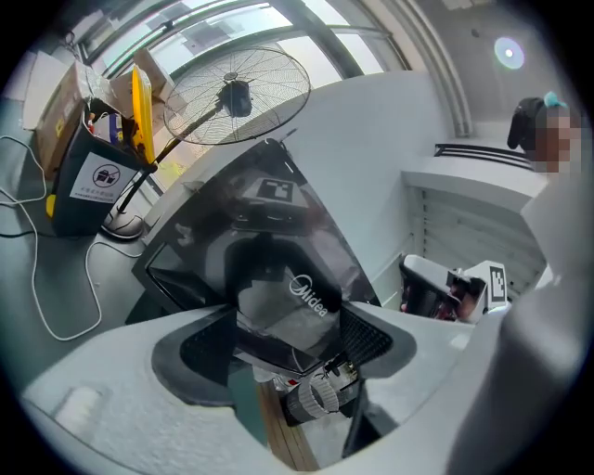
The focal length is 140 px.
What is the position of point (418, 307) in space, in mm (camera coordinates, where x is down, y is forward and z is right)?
(102, 146, 173)

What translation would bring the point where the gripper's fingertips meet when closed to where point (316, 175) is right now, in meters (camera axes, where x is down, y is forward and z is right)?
(-0.561, 1.028, 0.181)

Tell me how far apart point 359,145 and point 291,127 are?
69.9 centimetres

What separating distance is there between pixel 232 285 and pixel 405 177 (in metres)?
2.156

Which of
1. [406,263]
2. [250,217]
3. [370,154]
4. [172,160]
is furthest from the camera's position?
[370,154]

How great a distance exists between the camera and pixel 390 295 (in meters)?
2.771

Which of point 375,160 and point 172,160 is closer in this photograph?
point 172,160

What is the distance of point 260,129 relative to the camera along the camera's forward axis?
861 millimetres

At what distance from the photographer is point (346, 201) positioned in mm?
1324

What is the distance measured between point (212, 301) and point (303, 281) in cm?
5.6

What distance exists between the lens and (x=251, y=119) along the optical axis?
82.2 centimetres

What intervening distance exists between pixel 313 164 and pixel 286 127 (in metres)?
0.364

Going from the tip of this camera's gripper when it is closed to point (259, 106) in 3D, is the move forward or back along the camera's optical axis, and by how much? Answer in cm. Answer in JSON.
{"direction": "forward", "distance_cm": 71.0}

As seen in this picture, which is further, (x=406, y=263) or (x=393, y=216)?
(x=393, y=216)

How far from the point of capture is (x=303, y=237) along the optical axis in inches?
3.08

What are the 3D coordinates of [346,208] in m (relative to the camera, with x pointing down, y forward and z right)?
(-0.270, 1.347, 0.521)

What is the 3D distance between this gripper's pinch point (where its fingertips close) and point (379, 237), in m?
1.919

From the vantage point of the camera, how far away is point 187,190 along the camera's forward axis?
0.716m

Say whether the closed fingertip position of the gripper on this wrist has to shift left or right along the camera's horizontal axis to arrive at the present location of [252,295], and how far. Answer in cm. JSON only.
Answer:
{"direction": "left", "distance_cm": 3.2}

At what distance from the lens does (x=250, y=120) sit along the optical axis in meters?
0.823

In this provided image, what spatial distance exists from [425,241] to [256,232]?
3189mm

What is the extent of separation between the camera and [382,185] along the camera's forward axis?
1406 millimetres

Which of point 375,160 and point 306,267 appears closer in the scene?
point 306,267

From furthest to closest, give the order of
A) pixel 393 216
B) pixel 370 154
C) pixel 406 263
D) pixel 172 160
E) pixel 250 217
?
pixel 393 216 > pixel 370 154 > pixel 172 160 > pixel 406 263 > pixel 250 217

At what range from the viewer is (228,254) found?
7.0cm

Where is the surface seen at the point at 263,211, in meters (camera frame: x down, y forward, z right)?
(-0.013, 0.072, -0.017)

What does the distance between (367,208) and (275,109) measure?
50.84 inches
